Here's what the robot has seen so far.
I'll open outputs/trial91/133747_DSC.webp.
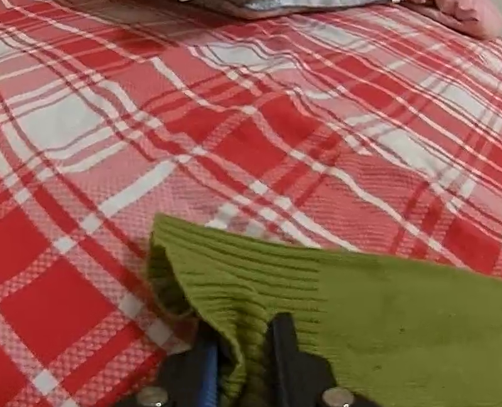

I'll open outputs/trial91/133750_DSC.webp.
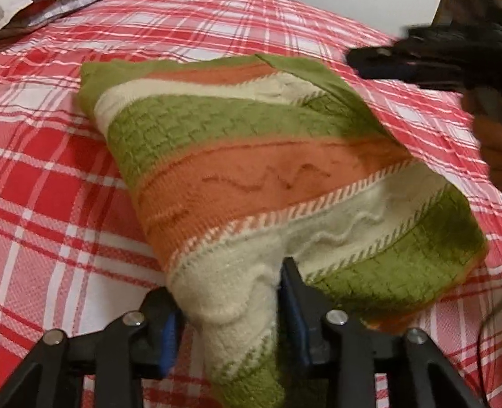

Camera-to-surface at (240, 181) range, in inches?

~4.5 inches.

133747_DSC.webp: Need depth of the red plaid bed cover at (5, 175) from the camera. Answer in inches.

~5.9 inches.

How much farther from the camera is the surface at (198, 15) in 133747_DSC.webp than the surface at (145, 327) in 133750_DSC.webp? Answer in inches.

11.0 inches.

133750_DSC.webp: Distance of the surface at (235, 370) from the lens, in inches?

~3.2 inches.

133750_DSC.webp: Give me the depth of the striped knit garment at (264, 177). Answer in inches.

~4.7 inches.

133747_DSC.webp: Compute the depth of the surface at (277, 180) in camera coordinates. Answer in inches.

~6.8 inches.

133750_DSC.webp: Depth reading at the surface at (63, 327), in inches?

~4.2 inches.

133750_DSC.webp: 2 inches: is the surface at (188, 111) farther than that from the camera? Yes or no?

Yes.

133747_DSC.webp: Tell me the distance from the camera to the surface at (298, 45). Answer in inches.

~13.1 inches.

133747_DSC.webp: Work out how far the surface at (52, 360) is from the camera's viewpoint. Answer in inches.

~3.9 inches.

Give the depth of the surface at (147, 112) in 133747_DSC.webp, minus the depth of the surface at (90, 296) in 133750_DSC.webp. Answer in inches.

3.1 inches.

